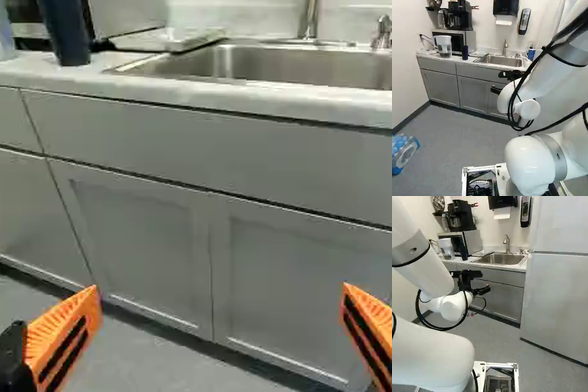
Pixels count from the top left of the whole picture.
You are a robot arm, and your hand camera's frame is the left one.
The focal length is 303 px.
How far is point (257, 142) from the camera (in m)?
0.519
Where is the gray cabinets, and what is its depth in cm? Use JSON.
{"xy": [137, 233], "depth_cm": 80.6}
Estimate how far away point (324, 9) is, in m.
0.850
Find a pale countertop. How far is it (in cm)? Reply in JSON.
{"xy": [276, 101], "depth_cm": 46.8}
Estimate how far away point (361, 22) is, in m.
0.832
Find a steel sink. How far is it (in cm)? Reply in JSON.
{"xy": [308, 69], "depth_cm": 82.9}
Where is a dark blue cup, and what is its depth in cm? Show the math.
Location: (60, 18)
Opposite edges: (43, 21), (82, 10)
Size in the image = sqrt((82 - 43)**2 + (21 - 10)**2) = 41 px
Physical size ~ 8.1 cm
Distance = focal length * physical size / size in the image = 303 * 8.1 / 41 = 59.9 cm
